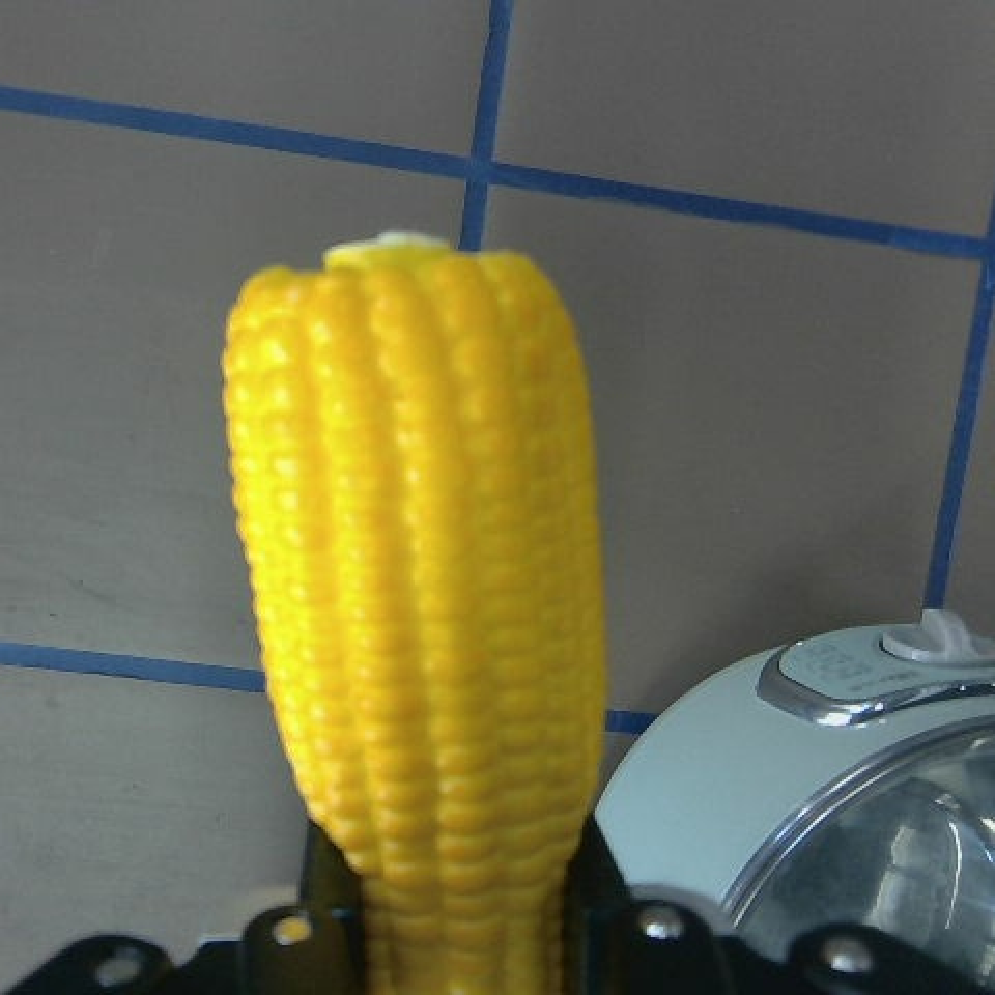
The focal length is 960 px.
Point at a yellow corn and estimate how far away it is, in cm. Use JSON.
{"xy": [417, 622], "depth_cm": 11.6}
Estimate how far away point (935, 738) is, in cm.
31.5
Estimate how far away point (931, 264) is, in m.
0.440
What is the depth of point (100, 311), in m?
0.416
